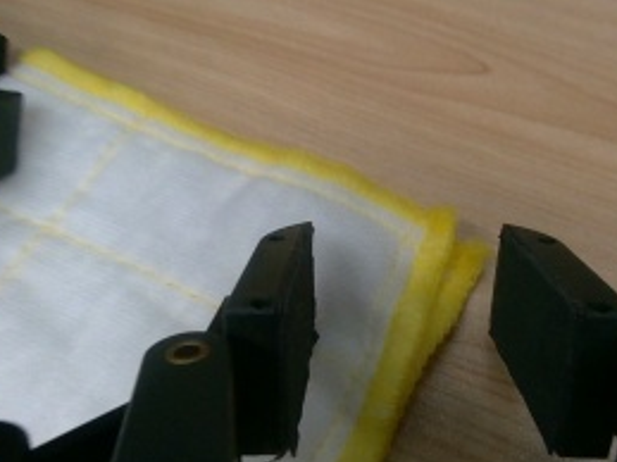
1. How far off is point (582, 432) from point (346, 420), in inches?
1.9
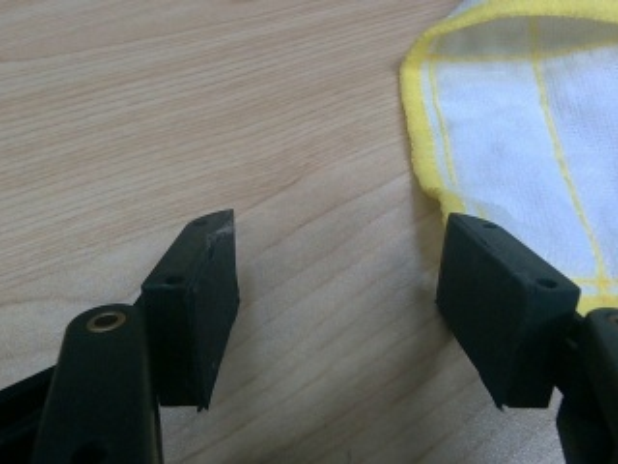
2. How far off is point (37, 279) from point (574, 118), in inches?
6.4
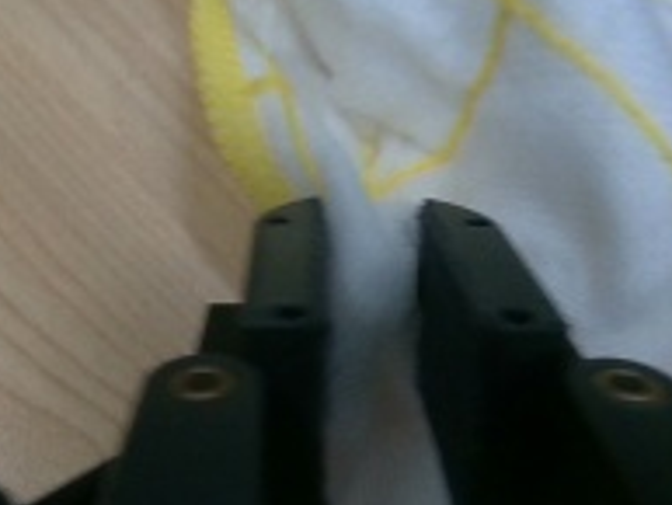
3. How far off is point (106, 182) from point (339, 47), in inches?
1.8
